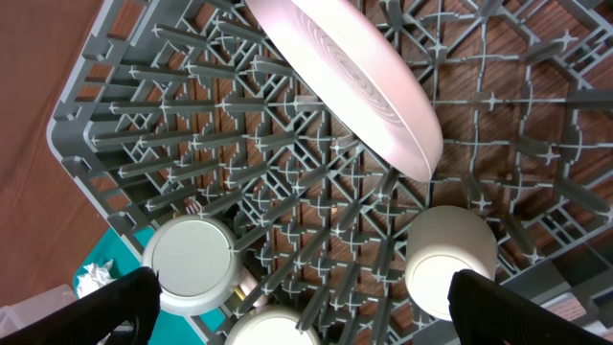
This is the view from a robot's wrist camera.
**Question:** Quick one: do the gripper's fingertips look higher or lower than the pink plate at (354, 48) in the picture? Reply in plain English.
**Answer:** In the picture, the gripper's fingertips appear lower than the pink plate at (354, 48).

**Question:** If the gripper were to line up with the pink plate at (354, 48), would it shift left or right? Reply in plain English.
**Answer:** Relative to the gripper, the pink plate at (354, 48) is on the right.

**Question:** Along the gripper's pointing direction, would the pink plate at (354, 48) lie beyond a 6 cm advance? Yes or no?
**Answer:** yes

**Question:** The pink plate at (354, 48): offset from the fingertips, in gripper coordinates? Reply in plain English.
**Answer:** The fingertips will meet the pink plate at (354, 48) after a gripper-frame move of 2.2 cm to the right, 6.4 cm up and 7.4 cm forward.

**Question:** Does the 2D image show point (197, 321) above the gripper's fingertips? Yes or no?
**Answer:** No.

